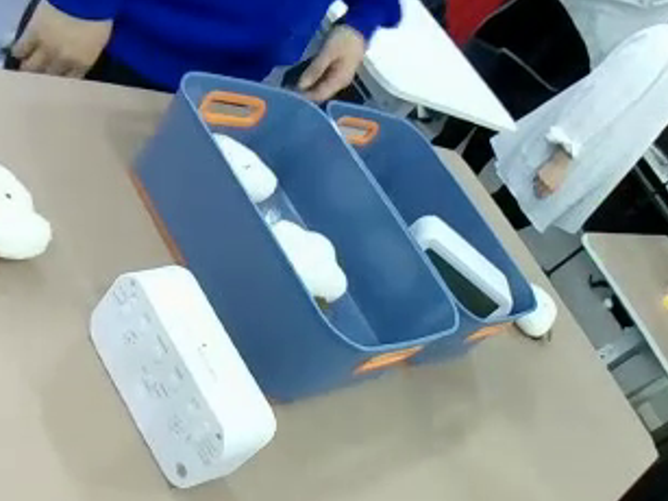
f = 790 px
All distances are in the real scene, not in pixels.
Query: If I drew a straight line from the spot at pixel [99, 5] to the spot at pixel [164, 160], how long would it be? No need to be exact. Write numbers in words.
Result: Eighteen centimetres.
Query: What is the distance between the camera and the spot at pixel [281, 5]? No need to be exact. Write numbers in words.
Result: Eighty-four centimetres.
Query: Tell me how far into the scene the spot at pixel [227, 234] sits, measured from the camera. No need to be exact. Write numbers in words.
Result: Fifty-nine centimetres.
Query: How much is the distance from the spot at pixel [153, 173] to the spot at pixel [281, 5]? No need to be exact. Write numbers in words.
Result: Thirty centimetres.
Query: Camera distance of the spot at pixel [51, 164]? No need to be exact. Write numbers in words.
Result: Sixty centimetres.
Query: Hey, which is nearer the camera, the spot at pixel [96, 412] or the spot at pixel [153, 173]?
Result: The spot at pixel [96, 412].
